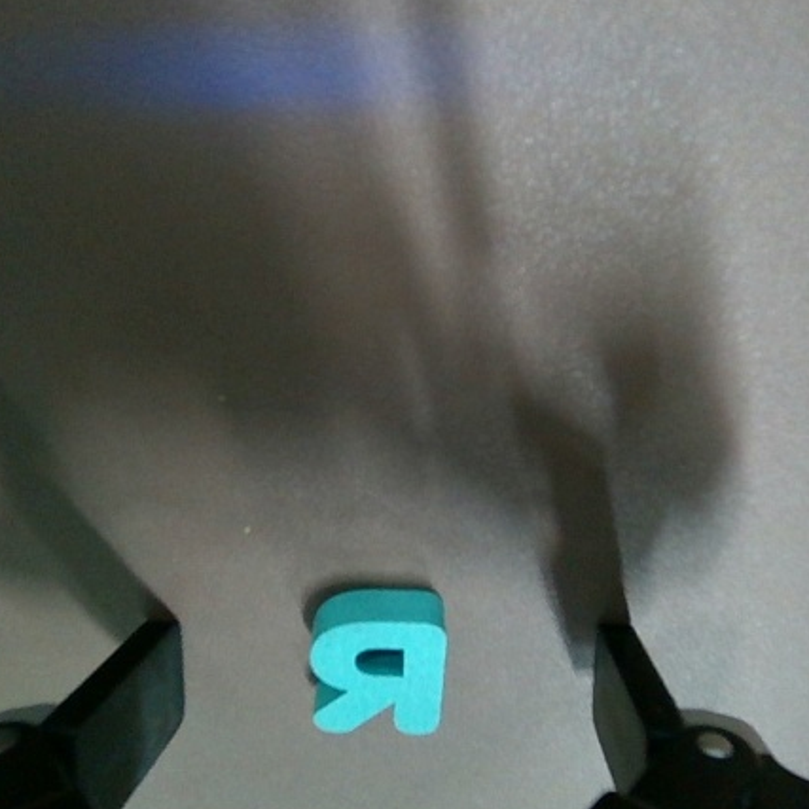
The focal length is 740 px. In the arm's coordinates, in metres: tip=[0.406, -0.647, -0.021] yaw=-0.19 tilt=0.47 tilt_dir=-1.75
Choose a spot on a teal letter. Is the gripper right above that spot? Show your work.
Teal letter: at (377, 658)
Where the gripper would land: (389, 660)
Gap right in the image ≈ -0.001 m
Gap up in the image ≈ 0.020 m
Image right, in the arm's axes = (cos(yaw), sin(yaw)) = (cos(-0.19), sin(-0.19)) = (0.982, -0.189)
Image up, in the arm's axes = (-sin(yaw), cos(yaw)) = (0.189, 0.982)
Move = gap right × image right + gap up × image up = -0.001 × (0.982, -0.189) + 0.020 × (0.189, 0.982) = (0.003, 0.020) m
Goal = tip + move = (0.406, -0.647) + (0.003, 0.020) = (0.409, -0.627) m
Length of the move = √(0.003² + 0.020²) = 0.02022 m
Lined up (within 0.02 m)? 0.02022 ≥ 0.02, so no
